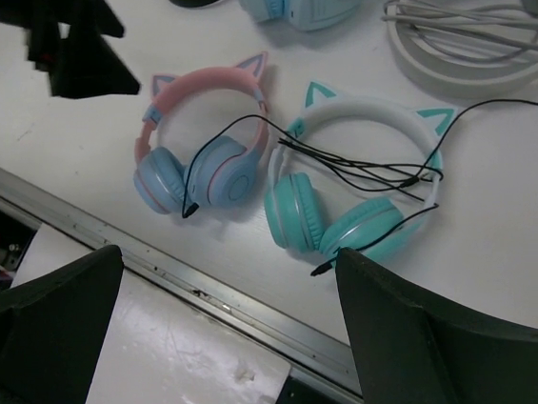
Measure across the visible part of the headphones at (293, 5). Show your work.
Actual span ≈ 14.6 cm
Edges: (241, 5), (359, 5)
Span in the image = 359 - 241 = 118 px
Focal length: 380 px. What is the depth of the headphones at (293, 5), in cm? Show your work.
Distance from the camera = focal length · actual span / span in the image = 380 · 14.6 / 118 = 47.0 cm
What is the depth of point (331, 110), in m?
0.434
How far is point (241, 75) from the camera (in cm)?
48.1
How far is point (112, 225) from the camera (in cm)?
52.0
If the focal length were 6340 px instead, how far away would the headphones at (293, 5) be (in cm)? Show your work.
Distance from the camera = focal length · actual span / span in the image = 6340 · 14.6 / 118 = 784.4 cm
